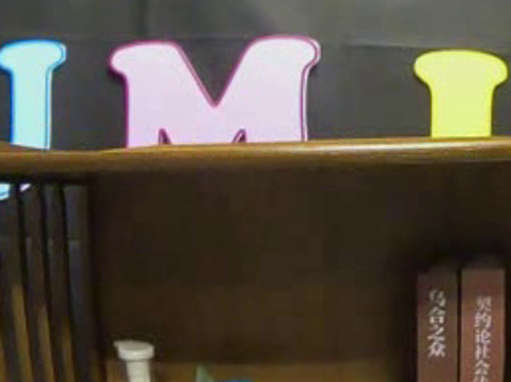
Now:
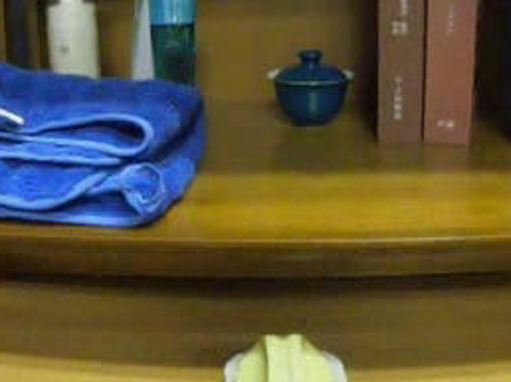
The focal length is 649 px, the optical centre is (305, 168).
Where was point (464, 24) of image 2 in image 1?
out of view
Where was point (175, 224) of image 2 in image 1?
out of view
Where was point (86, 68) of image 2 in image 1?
out of view
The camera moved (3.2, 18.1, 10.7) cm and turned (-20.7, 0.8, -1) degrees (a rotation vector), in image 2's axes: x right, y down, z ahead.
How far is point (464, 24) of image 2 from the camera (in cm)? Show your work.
Match in image 1: out of view, so can't triangulate
Depth by eye ~ 47.8 cm
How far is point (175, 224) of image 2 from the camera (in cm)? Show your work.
Match in image 1: out of view, so can't triangulate
Depth by eye ~ 36.1 cm
